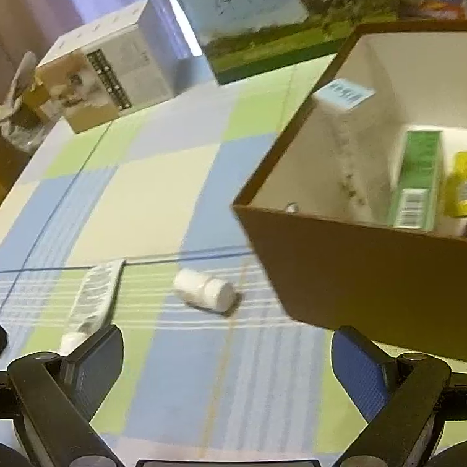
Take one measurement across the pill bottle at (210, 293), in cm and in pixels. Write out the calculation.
Physical size ≈ 5.4 cm
Endpoints: (174, 280), (234, 302)
Size in pixels = √((234 − 174)² + (302 − 280)²) = 64 px
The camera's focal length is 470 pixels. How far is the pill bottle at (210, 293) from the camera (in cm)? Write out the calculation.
Distance = focal length × physical size / size in pixels = 470 × 5.4 / 64 = 39.7 cm
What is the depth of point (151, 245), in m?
0.464
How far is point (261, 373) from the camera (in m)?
0.320
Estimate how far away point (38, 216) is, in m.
0.590
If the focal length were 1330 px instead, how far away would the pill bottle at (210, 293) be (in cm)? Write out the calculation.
Distance = focal length × physical size / size in pixels = 1330 × 5.4 / 64 = 112.2 cm
